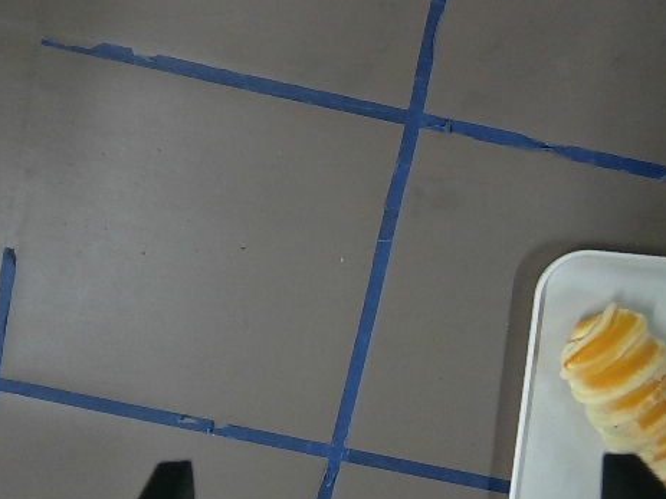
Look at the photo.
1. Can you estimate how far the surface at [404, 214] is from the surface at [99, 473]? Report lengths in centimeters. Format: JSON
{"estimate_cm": 27.9}
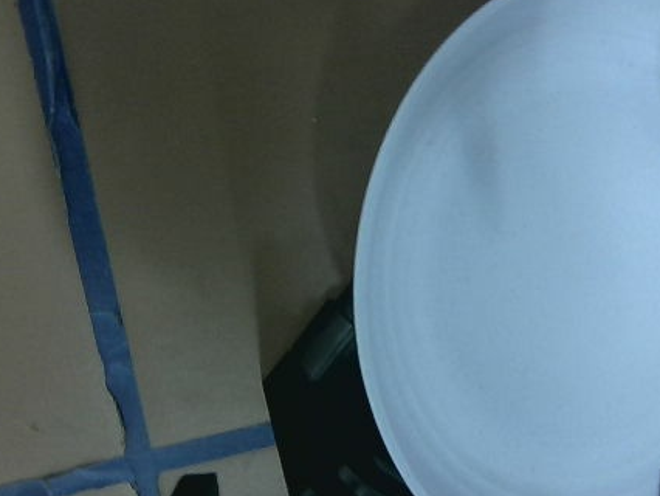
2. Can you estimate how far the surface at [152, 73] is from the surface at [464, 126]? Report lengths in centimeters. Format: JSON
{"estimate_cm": 10.1}
